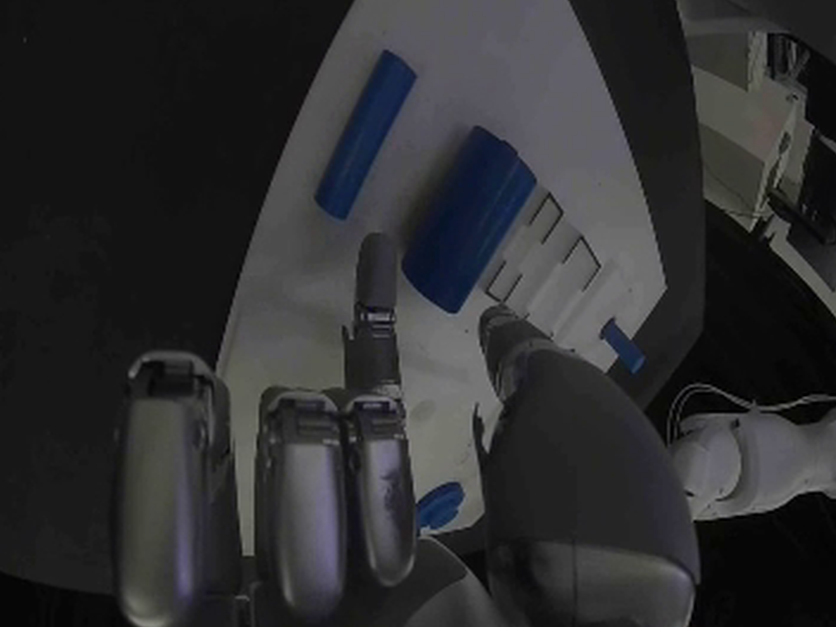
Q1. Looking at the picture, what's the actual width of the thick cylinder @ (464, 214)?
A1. 0.031 meters

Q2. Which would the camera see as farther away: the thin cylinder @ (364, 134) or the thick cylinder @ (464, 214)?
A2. The thick cylinder

